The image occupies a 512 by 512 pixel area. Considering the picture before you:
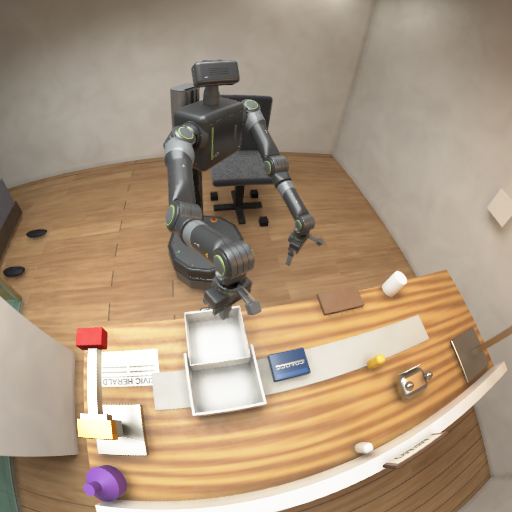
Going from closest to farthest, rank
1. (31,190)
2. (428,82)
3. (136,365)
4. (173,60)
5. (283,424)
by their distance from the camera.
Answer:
(283,424) → (136,365) → (428,82) → (173,60) → (31,190)

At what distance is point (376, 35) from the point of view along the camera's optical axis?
174.4cm

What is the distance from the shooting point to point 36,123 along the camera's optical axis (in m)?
1.797

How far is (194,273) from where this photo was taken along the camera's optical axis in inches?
60.22

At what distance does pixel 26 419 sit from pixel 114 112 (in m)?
2.784

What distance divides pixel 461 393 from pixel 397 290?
56.0 cm

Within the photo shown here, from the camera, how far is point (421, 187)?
1842mm

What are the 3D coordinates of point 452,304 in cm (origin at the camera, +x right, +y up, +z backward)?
(97.1, -24.0, -95.9)

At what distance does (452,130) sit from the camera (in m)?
1.367

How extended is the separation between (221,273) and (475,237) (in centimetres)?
192.0

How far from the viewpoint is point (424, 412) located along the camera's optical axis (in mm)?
647

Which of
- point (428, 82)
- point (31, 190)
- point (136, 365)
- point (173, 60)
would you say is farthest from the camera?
point (31, 190)

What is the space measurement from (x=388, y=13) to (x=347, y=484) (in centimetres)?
344.7

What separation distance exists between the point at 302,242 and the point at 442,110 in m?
1.765

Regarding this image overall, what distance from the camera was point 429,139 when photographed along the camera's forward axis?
162.4cm

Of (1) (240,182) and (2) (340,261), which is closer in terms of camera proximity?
(1) (240,182)

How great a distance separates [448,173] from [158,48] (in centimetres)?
283.5

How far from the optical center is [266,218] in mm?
2155

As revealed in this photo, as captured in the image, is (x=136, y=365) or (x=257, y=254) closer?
(x=136, y=365)

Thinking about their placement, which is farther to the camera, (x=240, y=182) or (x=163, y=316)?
(x=240, y=182)

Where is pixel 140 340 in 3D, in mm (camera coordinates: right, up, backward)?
(-380, -278, -735)

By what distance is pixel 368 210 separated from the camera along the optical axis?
2531 millimetres

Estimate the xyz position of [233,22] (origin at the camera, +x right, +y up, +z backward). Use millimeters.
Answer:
(-216, 2246, -1667)
